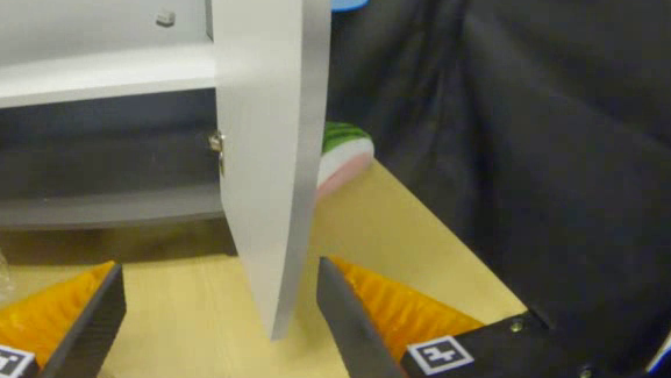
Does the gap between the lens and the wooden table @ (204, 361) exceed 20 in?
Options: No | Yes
No
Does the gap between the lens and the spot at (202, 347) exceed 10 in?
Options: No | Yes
Yes
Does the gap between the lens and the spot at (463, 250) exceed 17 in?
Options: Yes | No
Yes
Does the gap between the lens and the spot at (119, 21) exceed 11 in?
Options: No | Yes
Yes
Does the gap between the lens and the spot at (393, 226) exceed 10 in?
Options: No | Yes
Yes
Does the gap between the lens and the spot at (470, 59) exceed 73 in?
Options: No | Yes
No
